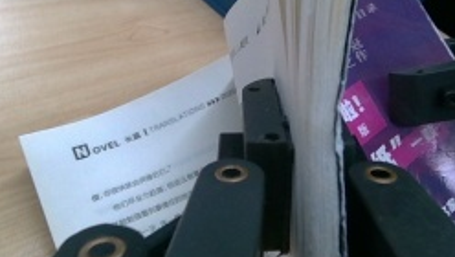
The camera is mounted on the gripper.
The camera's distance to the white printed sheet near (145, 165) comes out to 0.19 meters.
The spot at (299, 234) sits 0.08 meters from the camera.
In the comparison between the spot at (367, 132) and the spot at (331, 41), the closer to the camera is the spot at (331, 41).
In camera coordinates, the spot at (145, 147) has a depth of 0.20 meters.
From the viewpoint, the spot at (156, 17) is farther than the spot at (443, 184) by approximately 0.13 meters.
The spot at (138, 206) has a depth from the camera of 0.18 meters.
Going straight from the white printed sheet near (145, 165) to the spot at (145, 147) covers 0.01 meters.
